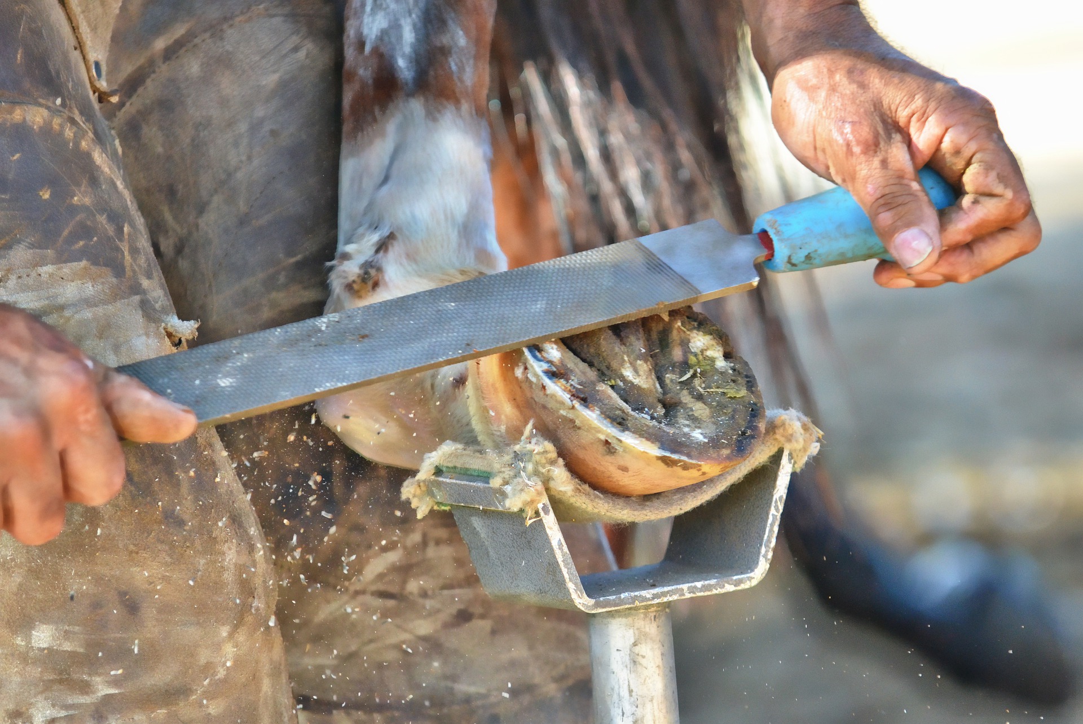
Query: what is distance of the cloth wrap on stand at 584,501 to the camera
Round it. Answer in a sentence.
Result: Measured from the camera, the cloth wrap on stand at 584,501 is 0.67 m away.
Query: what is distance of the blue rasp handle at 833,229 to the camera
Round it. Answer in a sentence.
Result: Measured from the camera, the blue rasp handle at 833,229 is 0.73 m away.
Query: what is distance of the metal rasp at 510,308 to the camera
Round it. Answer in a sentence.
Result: Measured from the camera, the metal rasp at 510,308 is 0.68 m away.
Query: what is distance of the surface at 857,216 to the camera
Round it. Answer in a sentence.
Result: Measured from the camera, the surface at 857,216 is 0.73 m away.
